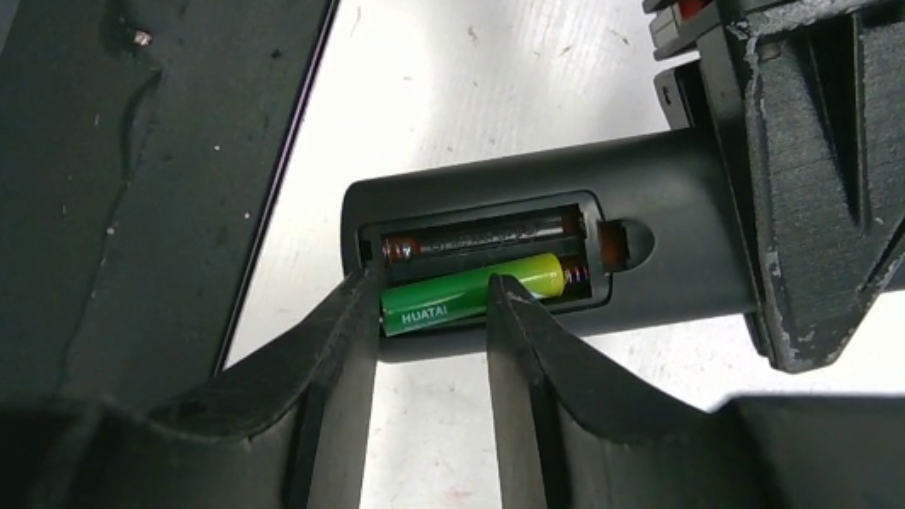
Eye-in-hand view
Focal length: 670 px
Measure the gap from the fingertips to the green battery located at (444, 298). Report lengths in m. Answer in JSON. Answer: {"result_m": 0.004}
